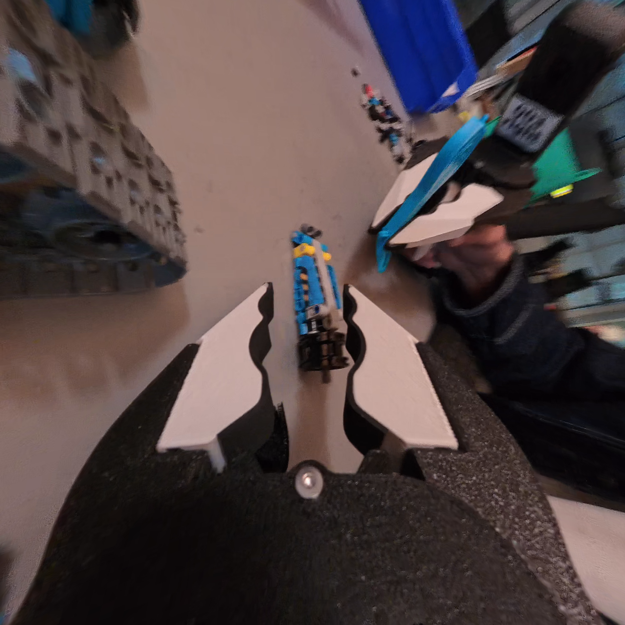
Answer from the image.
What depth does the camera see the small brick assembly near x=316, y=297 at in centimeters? roughly 17 centimeters
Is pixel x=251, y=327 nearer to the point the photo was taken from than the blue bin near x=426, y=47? yep
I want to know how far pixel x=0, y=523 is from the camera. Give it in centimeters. roughly 8 centimeters
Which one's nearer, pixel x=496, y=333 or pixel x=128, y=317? pixel x=128, y=317
